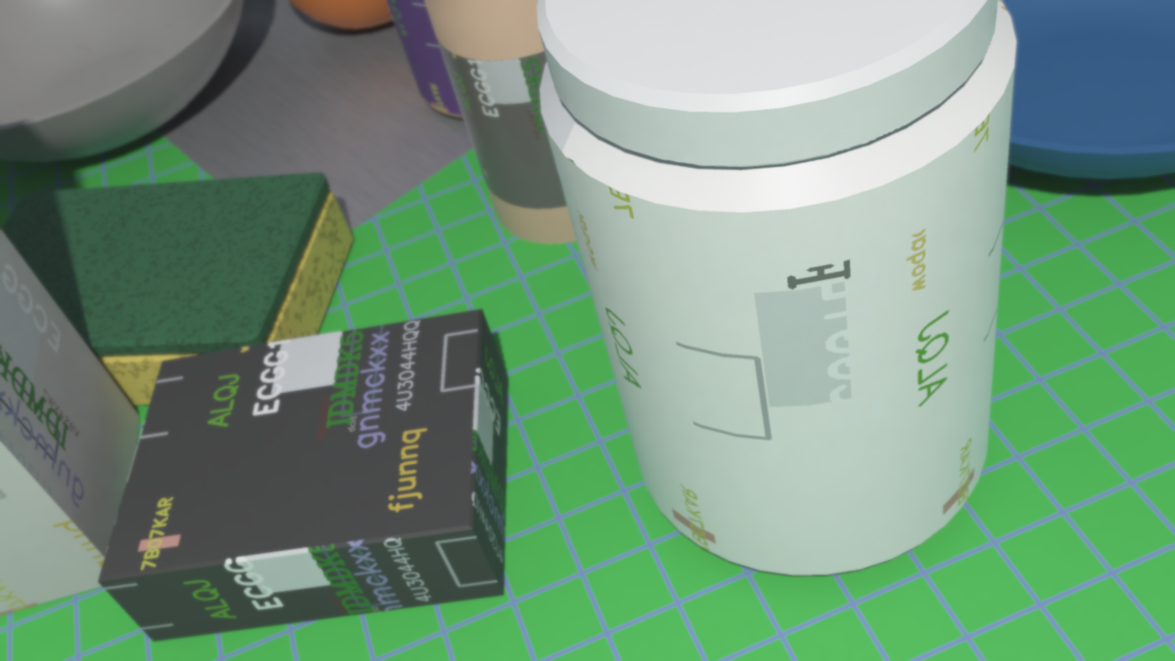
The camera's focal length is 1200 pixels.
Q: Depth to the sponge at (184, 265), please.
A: 0.368 m
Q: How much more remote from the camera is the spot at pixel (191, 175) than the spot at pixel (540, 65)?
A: 0.116 m
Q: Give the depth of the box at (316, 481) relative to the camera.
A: 0.296 m
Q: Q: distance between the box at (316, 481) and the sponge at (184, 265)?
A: 0.108 m
